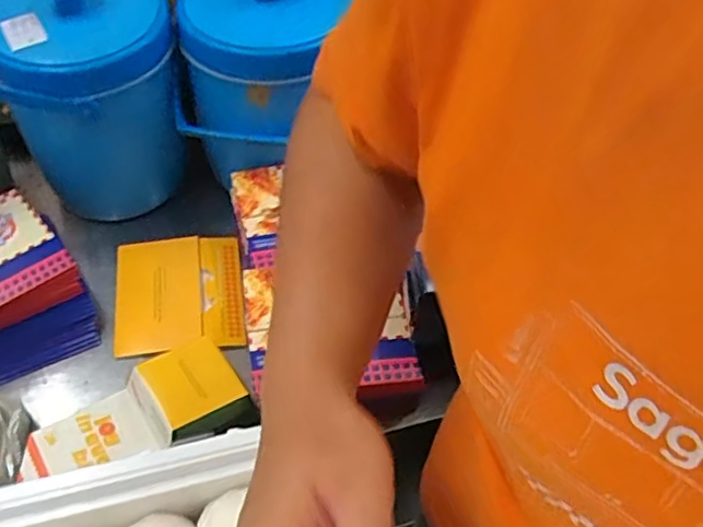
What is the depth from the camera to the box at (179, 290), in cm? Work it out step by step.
Edge pixels: (114, 298), (244, 298)
Actual span parallel to the image plane ≈ 16.4 cm
Span in the image = 244 − 114 = 130 px
Focal length ≈ 640 px
Depth = focal length × actual span / span in the image = 640 × 16.4 / 130 = 80.7 cm
